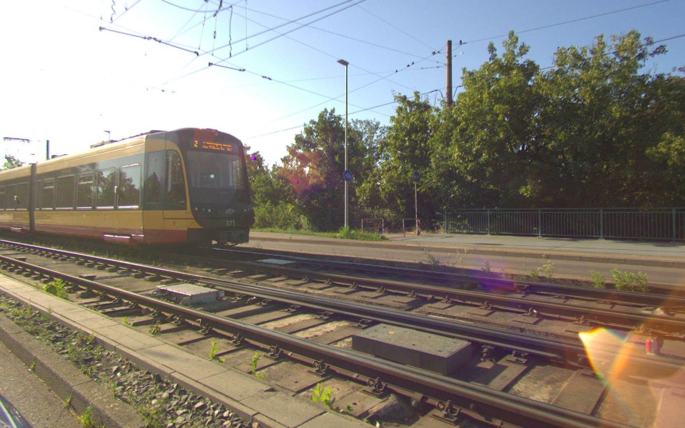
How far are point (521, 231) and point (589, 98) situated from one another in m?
6.83

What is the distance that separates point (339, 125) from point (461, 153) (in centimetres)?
1599

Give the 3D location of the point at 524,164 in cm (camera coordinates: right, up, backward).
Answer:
(827, 220, -1920)

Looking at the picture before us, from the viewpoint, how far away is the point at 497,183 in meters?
21.4

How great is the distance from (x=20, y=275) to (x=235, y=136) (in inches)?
223

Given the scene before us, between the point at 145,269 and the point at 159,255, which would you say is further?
the point at 159,255

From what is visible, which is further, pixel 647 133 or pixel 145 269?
pixel 647 133

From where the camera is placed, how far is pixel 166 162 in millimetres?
11236

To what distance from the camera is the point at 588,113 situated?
20.0 m

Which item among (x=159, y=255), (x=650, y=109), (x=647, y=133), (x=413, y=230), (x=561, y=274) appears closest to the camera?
(x=561, y=274)

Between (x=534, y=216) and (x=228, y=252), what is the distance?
15673mm

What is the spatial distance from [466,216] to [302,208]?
1361 cm

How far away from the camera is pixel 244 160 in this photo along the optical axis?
497 inches

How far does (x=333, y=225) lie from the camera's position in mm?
30028

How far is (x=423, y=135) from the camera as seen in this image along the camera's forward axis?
2478cm

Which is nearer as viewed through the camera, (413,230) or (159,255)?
(159,255)

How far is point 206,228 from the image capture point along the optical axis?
33.7 feet

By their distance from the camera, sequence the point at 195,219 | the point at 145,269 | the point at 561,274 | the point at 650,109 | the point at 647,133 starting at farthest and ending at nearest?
the point at 650,109 → the point at 647,133 → the point at 145,269 → the point at 195,219 → the point at 561,274

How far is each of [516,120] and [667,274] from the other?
11999 millimetres

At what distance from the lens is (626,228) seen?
1849 centimetres

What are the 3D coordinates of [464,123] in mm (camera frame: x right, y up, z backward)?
(6626, 4764, -22792)

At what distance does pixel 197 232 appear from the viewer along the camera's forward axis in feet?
34.1

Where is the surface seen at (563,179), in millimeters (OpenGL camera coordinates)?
(10529, 1603, -20184)
